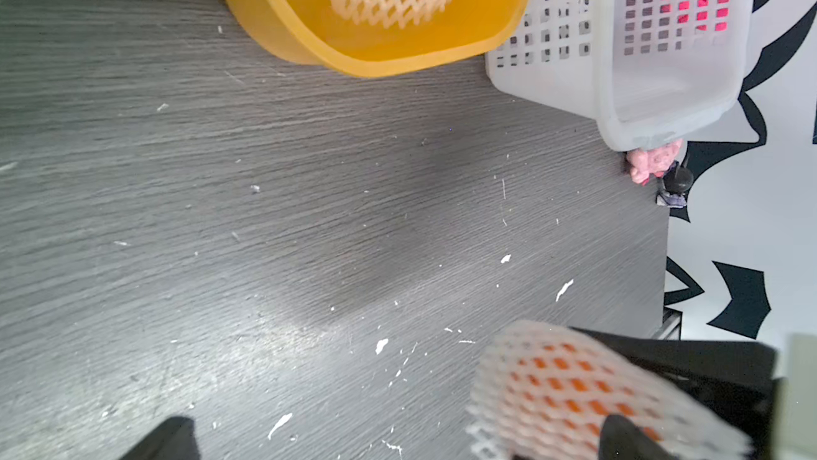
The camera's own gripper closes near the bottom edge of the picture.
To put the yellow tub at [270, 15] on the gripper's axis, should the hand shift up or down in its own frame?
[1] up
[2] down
1

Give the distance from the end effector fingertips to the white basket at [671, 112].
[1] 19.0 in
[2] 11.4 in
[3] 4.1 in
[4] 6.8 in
2

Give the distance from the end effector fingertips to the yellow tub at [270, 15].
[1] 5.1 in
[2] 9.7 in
1

